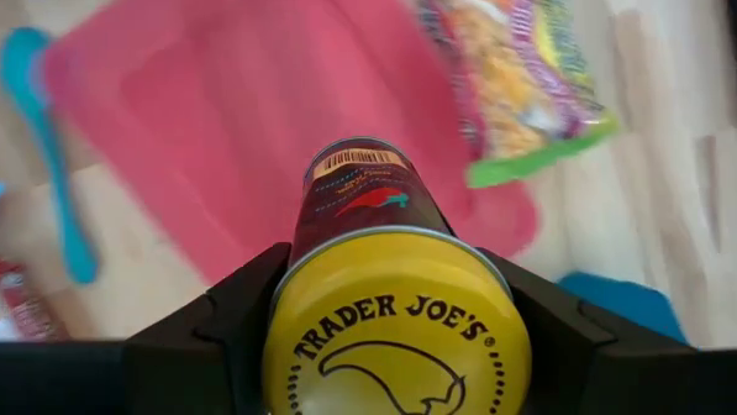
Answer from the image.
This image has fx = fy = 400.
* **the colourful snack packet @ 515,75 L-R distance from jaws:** Right 4 inches
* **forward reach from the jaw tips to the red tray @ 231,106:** 8 inches
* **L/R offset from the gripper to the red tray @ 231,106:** Left 4 inches
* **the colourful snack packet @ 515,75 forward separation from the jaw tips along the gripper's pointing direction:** 6 inches
